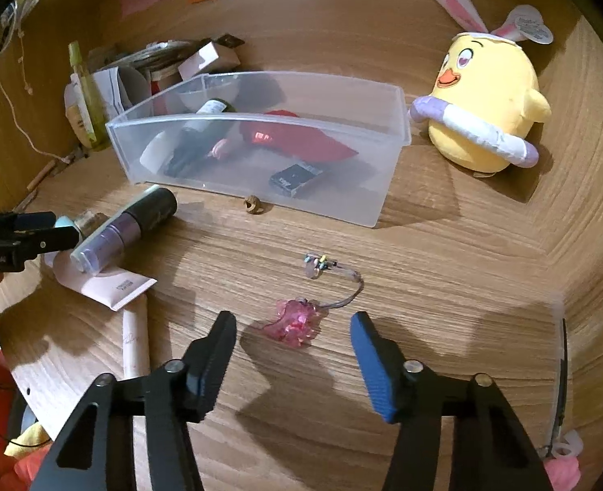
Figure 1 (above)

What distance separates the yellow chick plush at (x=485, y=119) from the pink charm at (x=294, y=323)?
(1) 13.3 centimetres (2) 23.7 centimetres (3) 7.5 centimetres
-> 2
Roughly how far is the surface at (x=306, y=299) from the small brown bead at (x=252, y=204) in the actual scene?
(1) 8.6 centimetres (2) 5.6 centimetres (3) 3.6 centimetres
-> 1
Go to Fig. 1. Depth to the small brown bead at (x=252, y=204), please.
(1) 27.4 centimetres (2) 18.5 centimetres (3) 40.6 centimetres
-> 2
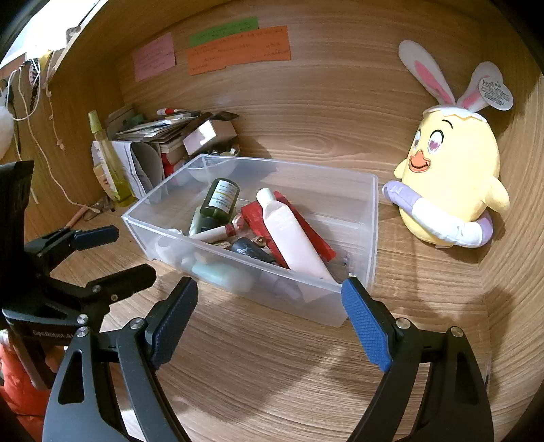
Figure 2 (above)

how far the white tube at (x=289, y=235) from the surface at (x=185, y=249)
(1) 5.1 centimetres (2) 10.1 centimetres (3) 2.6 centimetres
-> 2
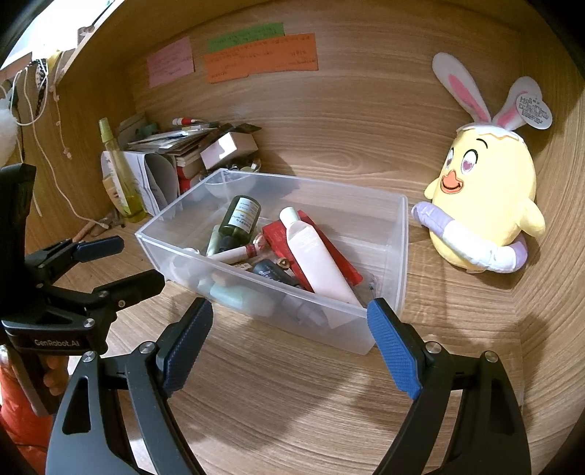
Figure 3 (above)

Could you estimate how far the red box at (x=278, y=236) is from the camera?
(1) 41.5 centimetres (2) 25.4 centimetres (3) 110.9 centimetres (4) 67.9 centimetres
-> 2
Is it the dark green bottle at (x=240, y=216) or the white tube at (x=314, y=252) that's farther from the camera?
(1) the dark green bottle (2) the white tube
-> 1
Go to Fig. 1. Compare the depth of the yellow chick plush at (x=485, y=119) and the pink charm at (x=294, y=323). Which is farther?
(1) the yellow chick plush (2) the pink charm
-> 1
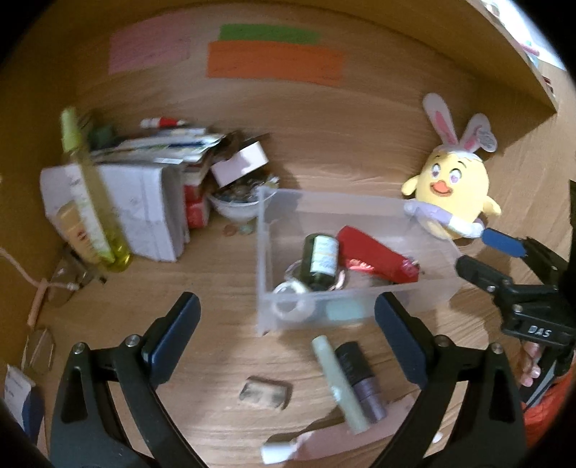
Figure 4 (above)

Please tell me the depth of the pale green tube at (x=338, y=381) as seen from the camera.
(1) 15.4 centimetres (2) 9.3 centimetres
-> 1
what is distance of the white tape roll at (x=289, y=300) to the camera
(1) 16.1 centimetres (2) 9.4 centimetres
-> 1
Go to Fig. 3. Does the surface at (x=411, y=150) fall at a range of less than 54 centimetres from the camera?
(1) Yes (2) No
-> 1
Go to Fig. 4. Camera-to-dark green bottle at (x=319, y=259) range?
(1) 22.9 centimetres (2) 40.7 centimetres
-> 1
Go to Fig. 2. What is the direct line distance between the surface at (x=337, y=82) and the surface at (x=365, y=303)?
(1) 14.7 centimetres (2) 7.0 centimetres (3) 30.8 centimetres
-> 3
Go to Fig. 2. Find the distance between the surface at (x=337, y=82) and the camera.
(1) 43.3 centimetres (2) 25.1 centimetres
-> 2
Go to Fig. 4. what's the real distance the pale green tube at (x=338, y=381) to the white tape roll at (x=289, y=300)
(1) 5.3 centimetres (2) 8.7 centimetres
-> 2
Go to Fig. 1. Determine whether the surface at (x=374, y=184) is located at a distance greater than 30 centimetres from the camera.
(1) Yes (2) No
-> 2
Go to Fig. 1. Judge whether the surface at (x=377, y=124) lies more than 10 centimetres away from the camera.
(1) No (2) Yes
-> 2
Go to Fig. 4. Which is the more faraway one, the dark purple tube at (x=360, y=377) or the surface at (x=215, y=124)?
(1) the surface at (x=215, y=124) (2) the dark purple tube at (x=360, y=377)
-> 1
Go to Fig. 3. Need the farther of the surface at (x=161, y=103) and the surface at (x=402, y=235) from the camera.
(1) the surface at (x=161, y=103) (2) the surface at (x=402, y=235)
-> 1
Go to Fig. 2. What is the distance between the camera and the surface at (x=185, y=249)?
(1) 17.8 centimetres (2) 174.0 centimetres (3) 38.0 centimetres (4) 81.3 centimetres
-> 1
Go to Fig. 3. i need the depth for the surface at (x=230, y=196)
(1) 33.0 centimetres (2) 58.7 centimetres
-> 1
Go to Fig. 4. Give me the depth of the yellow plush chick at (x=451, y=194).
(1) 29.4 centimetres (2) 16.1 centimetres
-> 1
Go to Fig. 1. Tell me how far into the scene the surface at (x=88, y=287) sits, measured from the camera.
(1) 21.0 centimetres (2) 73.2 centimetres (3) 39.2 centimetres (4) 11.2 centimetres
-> 4
